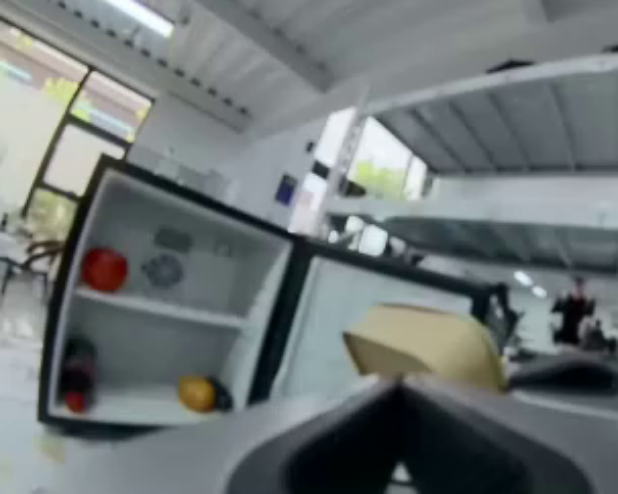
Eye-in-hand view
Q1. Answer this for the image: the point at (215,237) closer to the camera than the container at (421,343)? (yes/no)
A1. No

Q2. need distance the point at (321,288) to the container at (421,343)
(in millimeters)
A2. Roughly 440 mm

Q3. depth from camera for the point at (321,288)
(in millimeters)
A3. Roughly 630 mm

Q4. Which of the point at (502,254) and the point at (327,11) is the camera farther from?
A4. The point at (327,11)

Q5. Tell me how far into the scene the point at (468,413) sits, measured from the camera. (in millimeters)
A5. Roughly 74 mm

